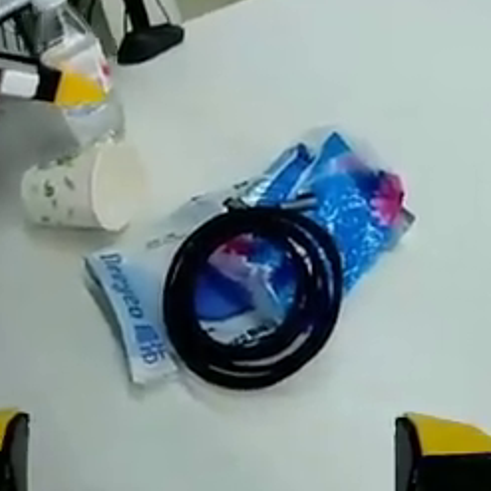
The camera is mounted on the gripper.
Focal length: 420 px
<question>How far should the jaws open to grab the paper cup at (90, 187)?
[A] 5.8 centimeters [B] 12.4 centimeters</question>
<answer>[A]</answer>
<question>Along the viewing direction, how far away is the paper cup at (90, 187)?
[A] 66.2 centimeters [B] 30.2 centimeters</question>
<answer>[B]</answer>
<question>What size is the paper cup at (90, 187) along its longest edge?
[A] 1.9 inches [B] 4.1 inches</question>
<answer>[B]</answer>
